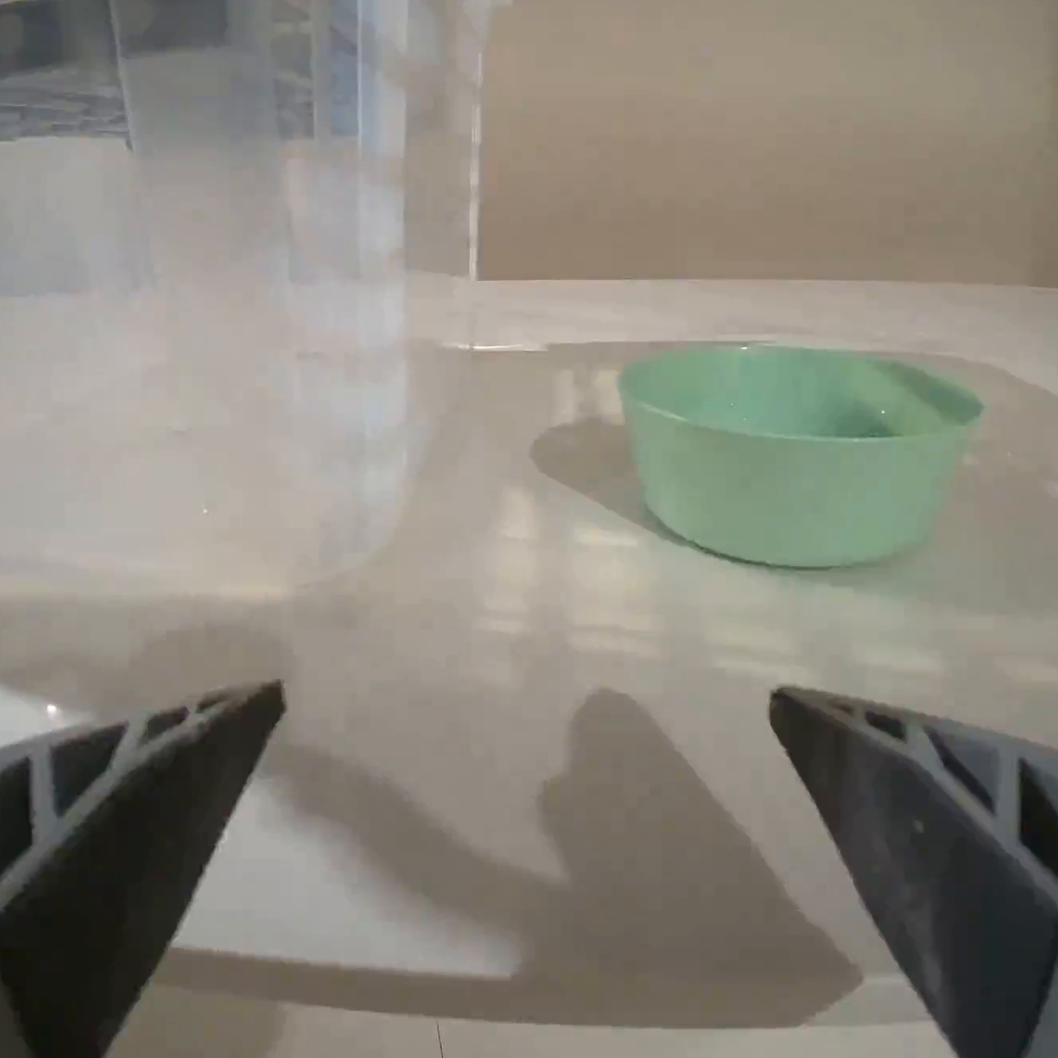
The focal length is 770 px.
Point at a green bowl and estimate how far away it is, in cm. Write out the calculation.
Position in the image: (770, 454)
Edges: (630, 444), (955, 469)
Size in the image = sqrt((955 - 630)^2 + (469 - 444)^2) = 326 px
Real size ≈ 9.7 cm
Distance from the camera = focal length * real size / size in the image = 770 * 9.7 / 326 = 22.9 cm
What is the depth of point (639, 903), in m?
0.125
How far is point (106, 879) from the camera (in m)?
0.071
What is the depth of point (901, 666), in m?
0.187
